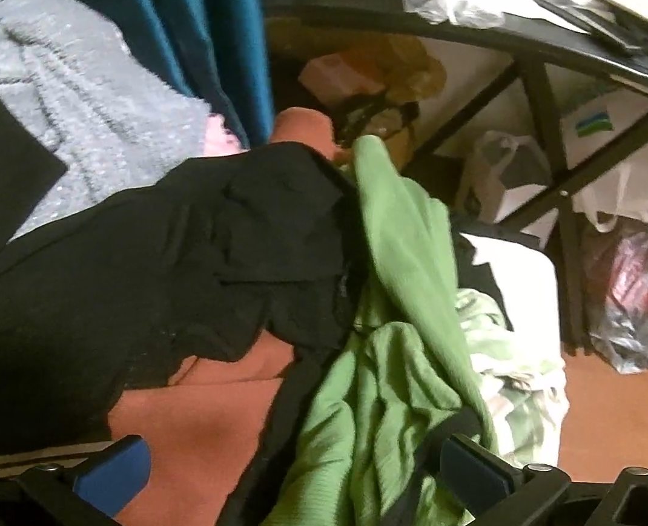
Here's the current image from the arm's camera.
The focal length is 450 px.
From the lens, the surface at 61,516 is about 5.9 cm away.
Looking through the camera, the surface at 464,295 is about 37.7 cm away.
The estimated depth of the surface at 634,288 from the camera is 76.8 cm.
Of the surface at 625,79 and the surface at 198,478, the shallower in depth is the surface at 198,478.
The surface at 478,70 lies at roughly 89.7 cm from the camera.
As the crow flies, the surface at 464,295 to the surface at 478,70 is 72.6 cm.
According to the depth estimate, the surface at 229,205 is 32.7 cm from the camera.
